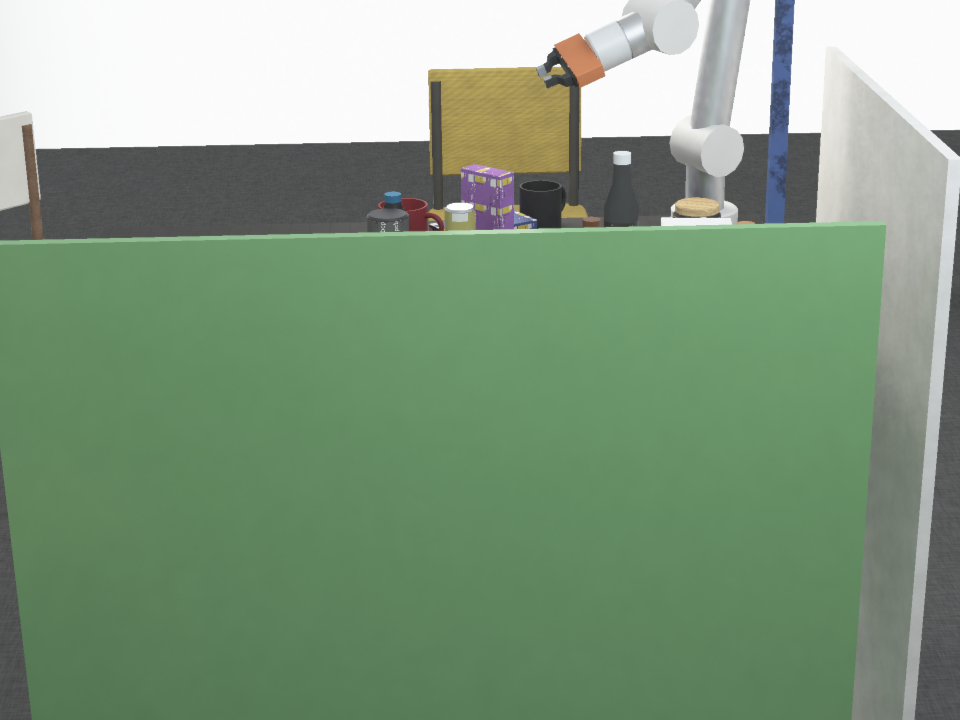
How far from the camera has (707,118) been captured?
3379 mm

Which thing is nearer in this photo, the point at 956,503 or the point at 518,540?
the point at 518,540

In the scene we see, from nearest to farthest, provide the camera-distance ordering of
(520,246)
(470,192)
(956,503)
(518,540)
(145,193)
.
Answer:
(520,246)
(518,540)
(470,192)
(956,503)
(145,193)

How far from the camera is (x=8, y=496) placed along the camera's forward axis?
106.50 inches

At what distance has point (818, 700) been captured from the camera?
9.454 ft

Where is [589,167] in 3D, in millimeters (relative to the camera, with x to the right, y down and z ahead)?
(437, -768, 7239)

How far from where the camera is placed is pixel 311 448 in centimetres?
269.5

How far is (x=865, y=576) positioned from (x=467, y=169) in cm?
101.4

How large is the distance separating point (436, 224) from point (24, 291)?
0.975m

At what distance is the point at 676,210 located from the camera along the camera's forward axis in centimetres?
325.8

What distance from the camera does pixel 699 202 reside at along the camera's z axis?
3.269 m

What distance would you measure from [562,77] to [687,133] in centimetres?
34.1

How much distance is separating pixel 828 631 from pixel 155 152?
17.189ft

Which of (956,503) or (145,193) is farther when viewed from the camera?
(145,193)

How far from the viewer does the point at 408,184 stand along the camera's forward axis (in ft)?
23.082

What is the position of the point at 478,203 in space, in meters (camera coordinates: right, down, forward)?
(-0.003, -0.278, 3.219)

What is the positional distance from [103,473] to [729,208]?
1.366 meters

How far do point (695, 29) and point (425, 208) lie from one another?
0.580 meters

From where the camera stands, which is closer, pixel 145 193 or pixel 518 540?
pixel 518 540

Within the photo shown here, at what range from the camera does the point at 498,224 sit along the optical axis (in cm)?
320.2

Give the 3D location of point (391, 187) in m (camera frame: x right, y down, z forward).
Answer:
(-0.341, -0.665, 6.998)

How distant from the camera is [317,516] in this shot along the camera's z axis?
273.5 centimetres

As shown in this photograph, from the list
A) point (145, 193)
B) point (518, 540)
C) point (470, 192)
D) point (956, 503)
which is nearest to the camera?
point (518, 540)
